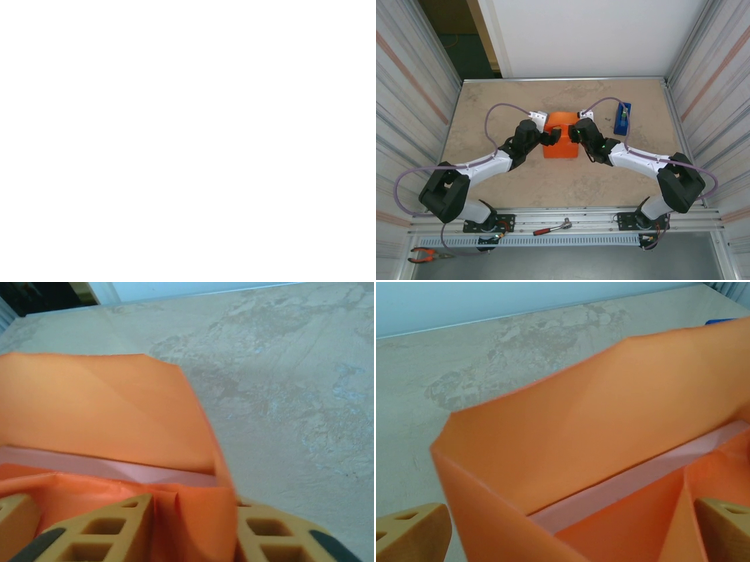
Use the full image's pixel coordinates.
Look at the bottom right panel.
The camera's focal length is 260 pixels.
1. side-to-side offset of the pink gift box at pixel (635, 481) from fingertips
Right by 3.3 cm.
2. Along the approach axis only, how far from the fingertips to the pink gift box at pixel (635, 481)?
3.1 cm.
